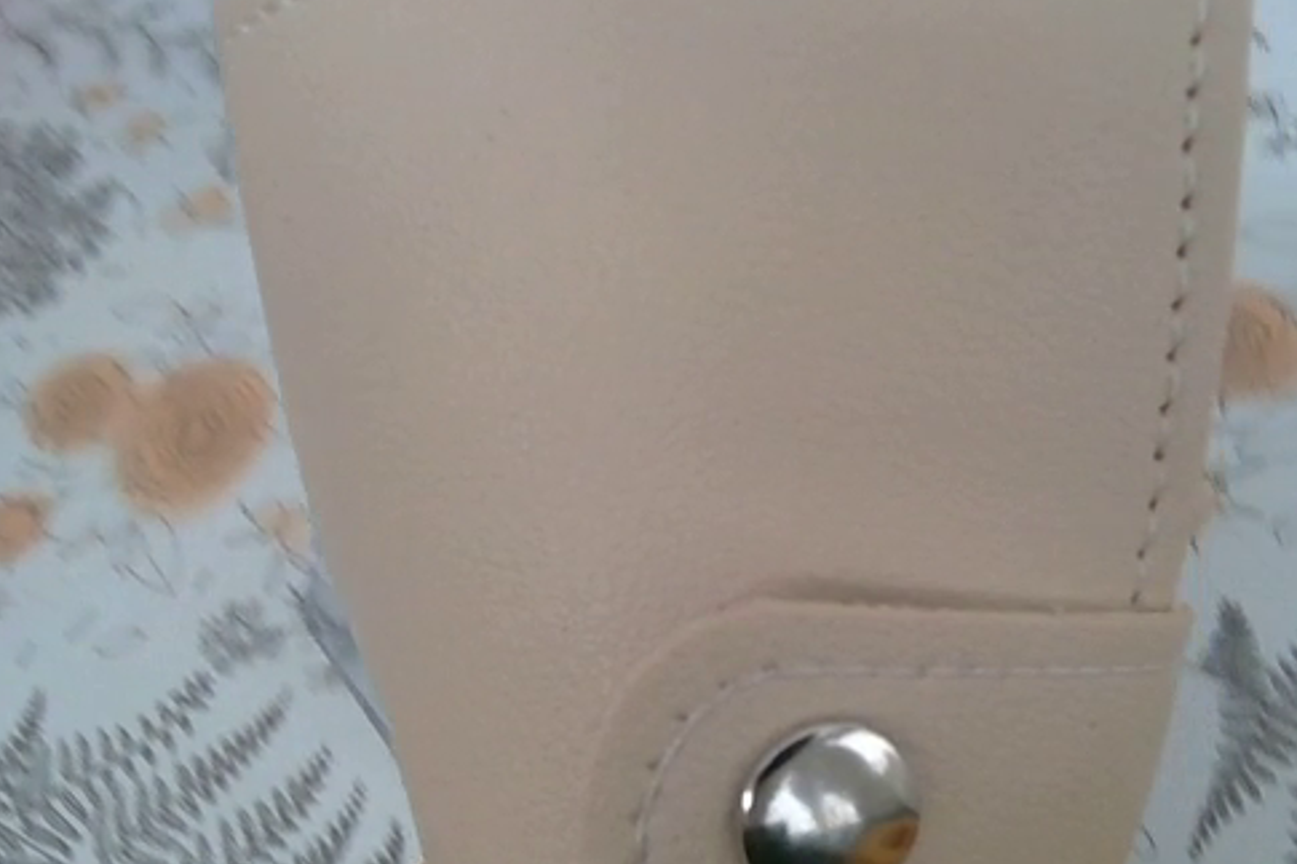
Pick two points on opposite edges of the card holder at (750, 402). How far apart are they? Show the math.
Real size ≈ 5.3 cm
Opposite edges: (322, 534), (1188, 534)
Size in the image = 1188 − 322 = 866 px
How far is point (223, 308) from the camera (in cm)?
29.0
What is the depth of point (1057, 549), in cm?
6.0
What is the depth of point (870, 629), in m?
0.058
